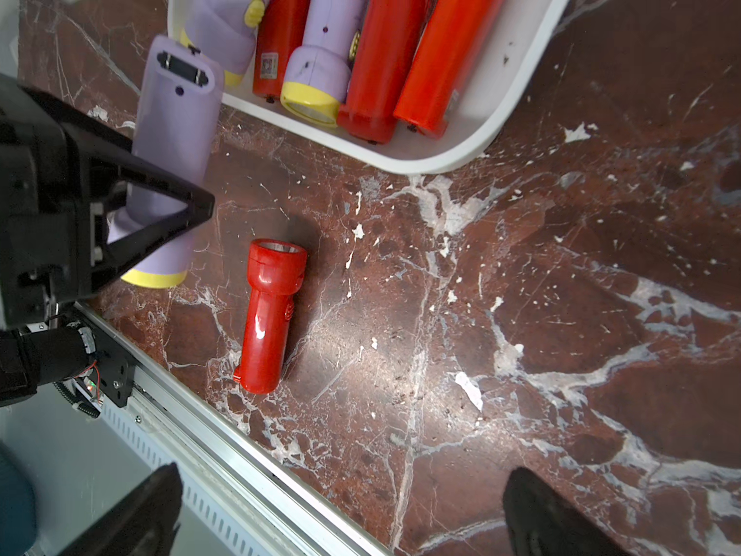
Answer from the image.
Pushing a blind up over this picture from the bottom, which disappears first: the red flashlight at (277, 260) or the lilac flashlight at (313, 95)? the red flashlight
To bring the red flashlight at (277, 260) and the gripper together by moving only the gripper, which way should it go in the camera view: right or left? left
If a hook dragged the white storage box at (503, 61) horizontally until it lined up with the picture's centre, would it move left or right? left
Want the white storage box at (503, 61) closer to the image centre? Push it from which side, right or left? right
